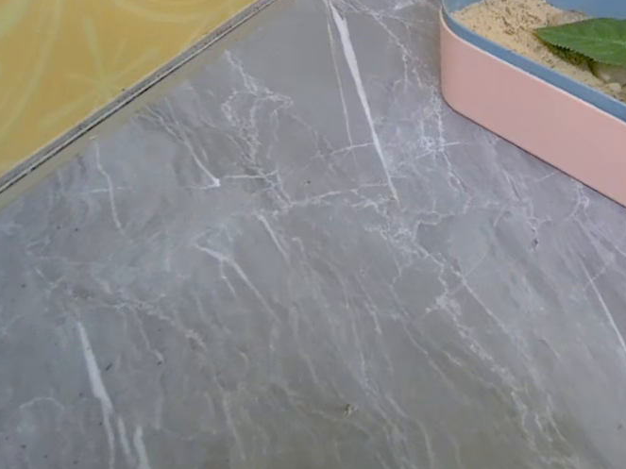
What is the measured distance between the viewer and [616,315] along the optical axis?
8.81 inches

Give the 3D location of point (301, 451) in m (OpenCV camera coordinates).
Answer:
(0.000, 0.060, 0.204)

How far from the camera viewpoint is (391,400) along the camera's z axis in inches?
8.30

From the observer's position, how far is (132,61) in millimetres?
355

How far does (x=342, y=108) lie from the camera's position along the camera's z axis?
29.3cm

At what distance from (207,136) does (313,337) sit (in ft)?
0.335

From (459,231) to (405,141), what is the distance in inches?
2.01

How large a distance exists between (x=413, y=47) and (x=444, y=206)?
102 mm

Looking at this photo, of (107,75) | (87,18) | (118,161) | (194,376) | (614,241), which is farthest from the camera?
(107,75)

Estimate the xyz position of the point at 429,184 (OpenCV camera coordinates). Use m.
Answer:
(0.050, -0.020, 0.265)

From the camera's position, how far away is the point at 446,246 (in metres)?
0.246

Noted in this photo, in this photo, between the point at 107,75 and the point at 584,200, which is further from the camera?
the point at 107,75

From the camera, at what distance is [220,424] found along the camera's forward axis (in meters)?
0.211

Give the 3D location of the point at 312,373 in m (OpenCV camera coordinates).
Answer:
(0.002, 0.042, 0.219)

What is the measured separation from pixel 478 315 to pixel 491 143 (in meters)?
0.085

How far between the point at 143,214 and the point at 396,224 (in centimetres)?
9.4

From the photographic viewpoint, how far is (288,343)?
22.6cm

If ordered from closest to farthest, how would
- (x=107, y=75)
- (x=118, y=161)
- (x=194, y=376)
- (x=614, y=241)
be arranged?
(x=194, y=376) < (x=614, y=241) < (x=118, y=161) < (x=107, y=75)

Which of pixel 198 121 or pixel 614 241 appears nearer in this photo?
pixel 614 241

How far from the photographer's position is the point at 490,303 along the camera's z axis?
0.230 meters

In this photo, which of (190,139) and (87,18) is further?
(87,18)

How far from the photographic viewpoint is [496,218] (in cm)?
25.4

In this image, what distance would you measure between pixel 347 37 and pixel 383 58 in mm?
23
